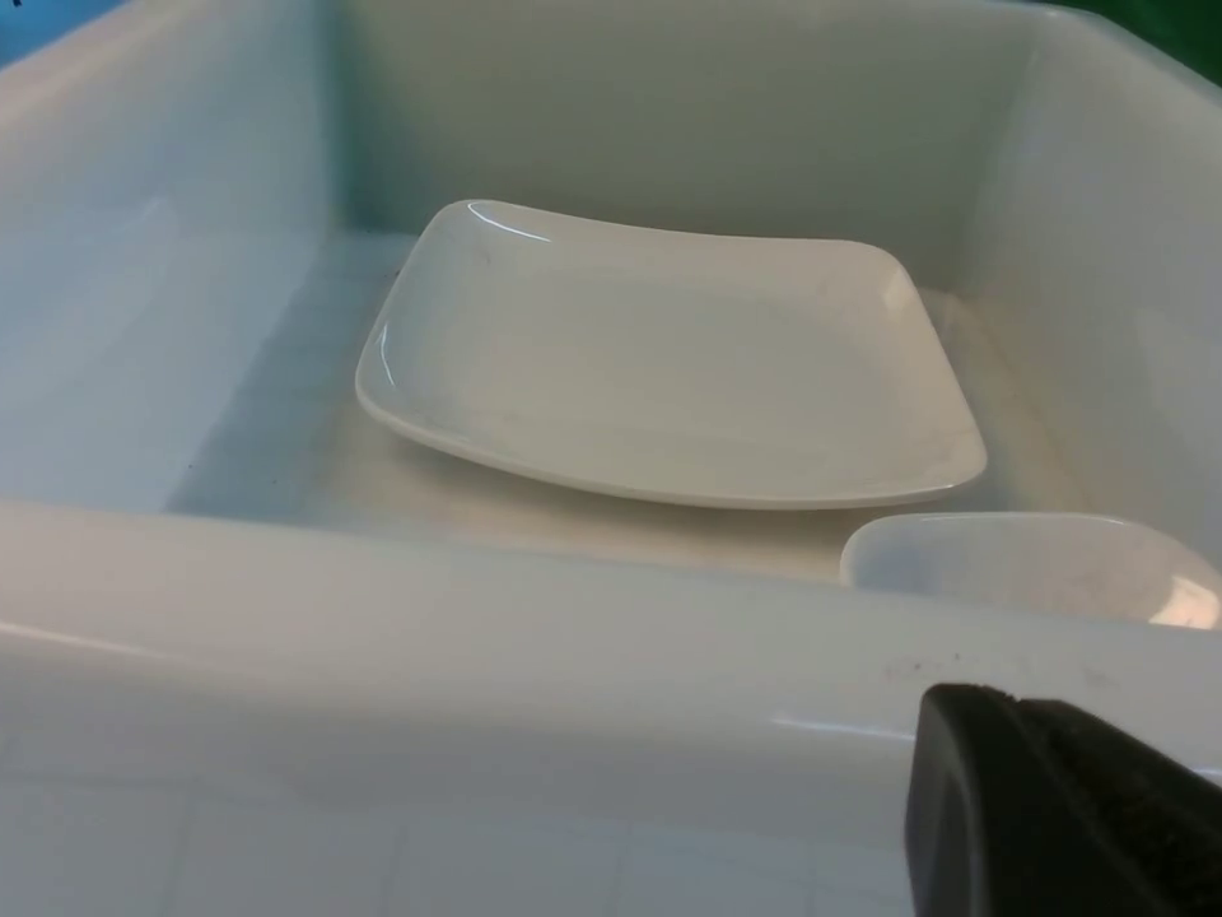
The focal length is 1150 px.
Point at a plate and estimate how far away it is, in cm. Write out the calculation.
Location: (649, 364)
Edge pixels: (373, 329), (963, 395)
Size in the image = √((963 − 373)² + (395 − 329)²) = 594 px
Physical size ≈ 22.9 cm
Distance = focal length × physical size ÷ size in the image = 1150 × 22.9 ÷ 594 = 44.3 cm
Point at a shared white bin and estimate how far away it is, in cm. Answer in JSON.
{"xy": [1136, 271], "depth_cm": 41.1}
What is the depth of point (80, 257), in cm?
31.7
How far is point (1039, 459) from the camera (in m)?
0.44
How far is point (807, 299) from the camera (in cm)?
52.2
